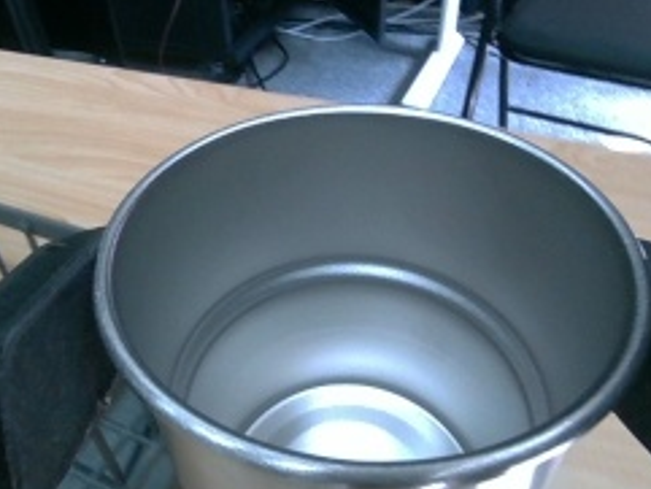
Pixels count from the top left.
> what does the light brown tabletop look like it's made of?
wood or wood laminate
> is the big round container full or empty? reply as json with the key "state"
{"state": "empty"}
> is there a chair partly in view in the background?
yes, part of a dark chair shows at the top right.
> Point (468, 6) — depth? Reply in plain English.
I'd estimate 80.2 in.
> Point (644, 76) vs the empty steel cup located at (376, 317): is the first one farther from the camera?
Yes.
